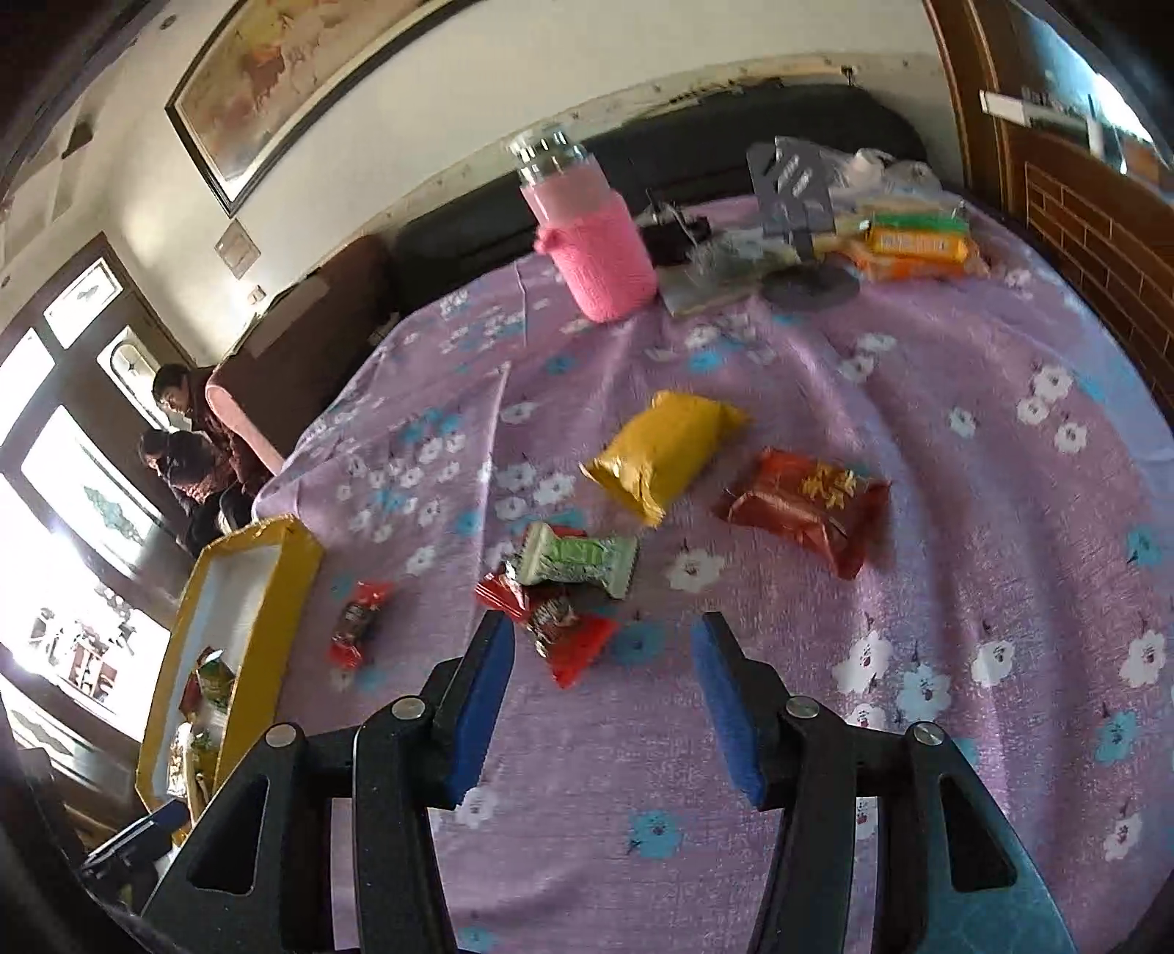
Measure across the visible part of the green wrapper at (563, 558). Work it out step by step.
Real span ≈ 5.5 cm
Endpoints: (522, 552), (632, 570)
Span in the image = sqrt((632 - 522)^2 + (570 - 552)^2) = 111 px
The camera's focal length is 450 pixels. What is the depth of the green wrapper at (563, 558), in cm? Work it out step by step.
Distance = focal length * real span / span in the image = 450 * 5.5 / 111 = 22.3 cm
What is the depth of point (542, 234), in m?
0.326
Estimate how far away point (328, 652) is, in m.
0.269
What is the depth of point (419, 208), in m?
1.434
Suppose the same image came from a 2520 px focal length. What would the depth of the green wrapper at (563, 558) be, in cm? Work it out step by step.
Distance = focal length * real span / span in the image = 2520 * 5.5 / 111 = 124.9 cm
